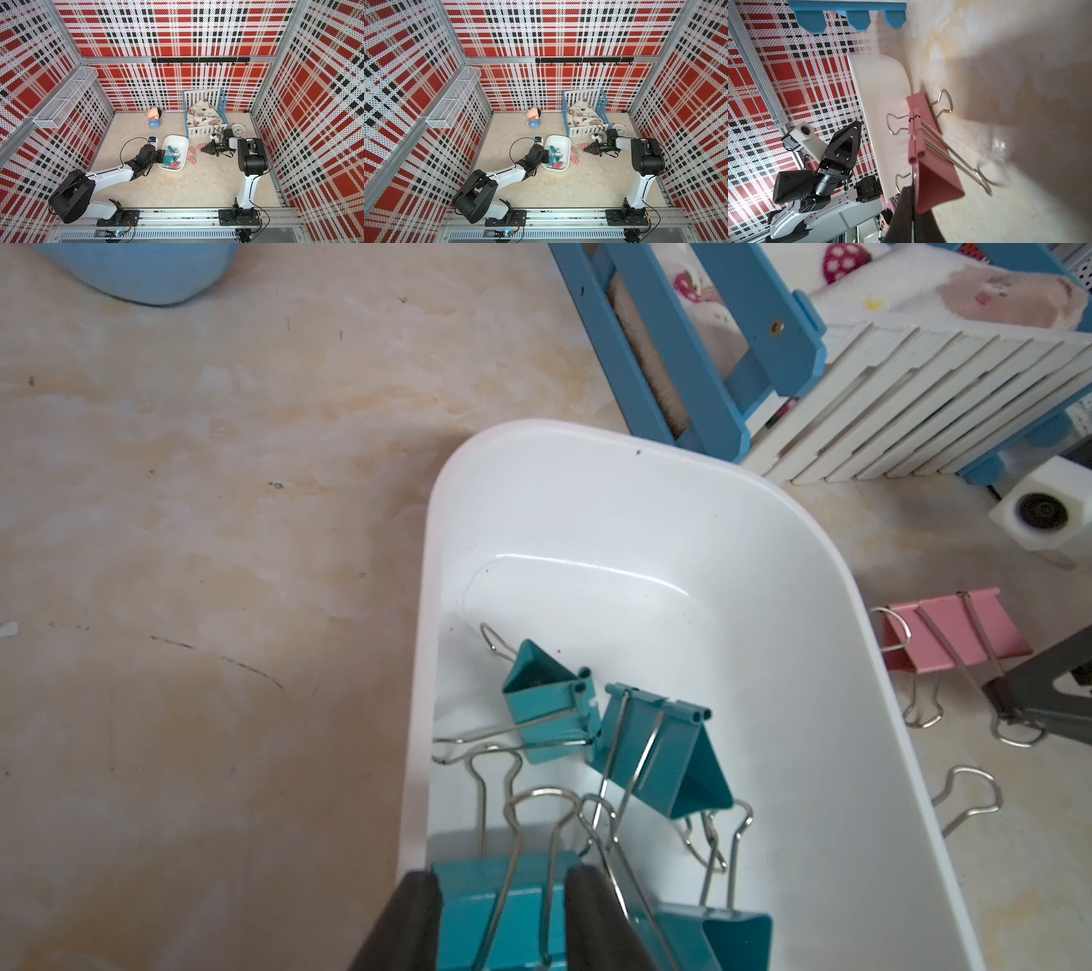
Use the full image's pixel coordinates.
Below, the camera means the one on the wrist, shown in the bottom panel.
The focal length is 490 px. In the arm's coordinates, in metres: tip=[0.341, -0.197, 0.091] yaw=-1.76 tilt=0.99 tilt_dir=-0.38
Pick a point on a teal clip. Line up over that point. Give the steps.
Teal clip: at (503, 947)
Spot straight below the gripper: (438, 898)
Offset right in the picture ≈ 0.023 m
Offset up in the picture ≈ -0.013 m
Picture right, in the arm's axes = (cos(yaw), sin(yaw)) = (cos(-1.76), sin(-1.76)) = (-0.188, -0.982)
Picture up, in the arm's axes = (-sin(yaw), cos(yaw)) = (0.982, -0.188)
Move = offset right * picture right + offset up * picture up = 0.023 * (-0.188, -0.982) + (-0.013) * (0.982, -0.188) = (-0.017, -0.020) m
Target = tip + move = (0.341, -0.197) + (-0.017, -0.020) = (0.324, -0.217) m
Distance to move = sqrt((-0.017)^2 + (-0.020)^2) = 0.026 m
Already lined up (within 0.02 m)? 0.026 >= 0.02, so no
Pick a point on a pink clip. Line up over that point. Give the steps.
Pink clip: at (955, 639)
Spot straight below the gripper: (438, 898)
Offset right in the picture ≈ 0.240 m
Offset up in the picture ≈ 0.101 m
Picture right, in the arm's axes = (cos(yaw), sin(yaw)) = (cos(-1.76), sin(-1.76)) = (-0.188, -0.982)
Picture up, in the arm's axes = (-sin(yaw), cos(yaw)) = (0.982, -0.188)
Move = offset right * picture right + offset up * picture up = 0.240 * (-0.188, -0.982) + 0.101 * (0.982, -0.188) = (0.054, -0.255) m
Target = tip + move = (0.341, -0.197) + (0.054, -0.255) = (0.395, -0.452) m
Distance to move = sqrt(0.054^2 + (-0.255)^2) = 0.261 m
Already lined up (within 0.02 m)? 0.261 >= 0.02, so no
